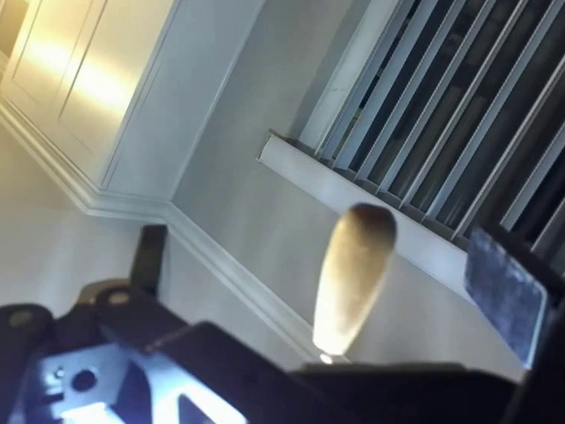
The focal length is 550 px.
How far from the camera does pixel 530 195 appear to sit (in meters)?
1.401

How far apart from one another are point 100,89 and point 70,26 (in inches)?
13.93

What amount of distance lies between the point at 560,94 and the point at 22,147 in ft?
5.766

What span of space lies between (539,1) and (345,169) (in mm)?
647

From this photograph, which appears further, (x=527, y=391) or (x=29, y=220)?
(x=29, y=220)

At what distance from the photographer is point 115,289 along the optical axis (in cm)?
11.5

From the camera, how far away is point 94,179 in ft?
5.910

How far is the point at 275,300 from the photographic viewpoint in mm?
1726

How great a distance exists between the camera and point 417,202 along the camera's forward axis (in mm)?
1577

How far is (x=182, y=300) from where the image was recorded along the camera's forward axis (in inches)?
63.71

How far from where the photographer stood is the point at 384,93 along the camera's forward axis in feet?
5.421

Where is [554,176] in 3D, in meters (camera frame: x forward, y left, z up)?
(1.374, -0.629, 0.084)

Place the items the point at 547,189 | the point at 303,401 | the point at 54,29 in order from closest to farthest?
the point at 303,401
the point at 547,189
the point at 54,29

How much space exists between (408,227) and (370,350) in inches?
13.75

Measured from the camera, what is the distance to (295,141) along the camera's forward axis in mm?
1772

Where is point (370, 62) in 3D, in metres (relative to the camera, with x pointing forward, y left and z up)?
(1.672, -0.258, 0.447)
